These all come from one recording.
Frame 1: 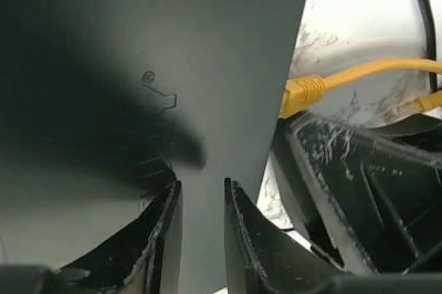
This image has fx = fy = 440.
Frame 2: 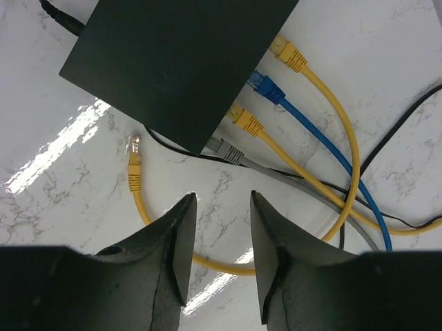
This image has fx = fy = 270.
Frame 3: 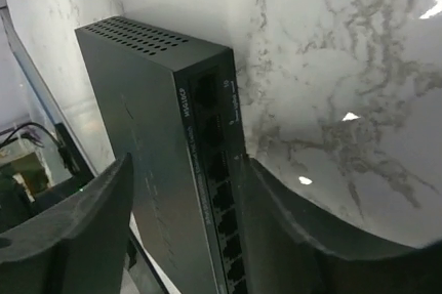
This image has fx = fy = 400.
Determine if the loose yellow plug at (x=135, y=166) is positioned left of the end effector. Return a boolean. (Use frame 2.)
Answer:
true
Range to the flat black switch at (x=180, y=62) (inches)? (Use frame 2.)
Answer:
The flat black switch at (x=180, y=62) sits about 6.5in away.
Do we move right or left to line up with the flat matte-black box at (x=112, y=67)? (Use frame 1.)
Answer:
The answer is left.
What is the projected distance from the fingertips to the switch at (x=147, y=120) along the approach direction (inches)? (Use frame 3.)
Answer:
Estimated 1.0in.
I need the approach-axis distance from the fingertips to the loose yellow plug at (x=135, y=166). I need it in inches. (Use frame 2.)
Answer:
Around 1.9in to go.
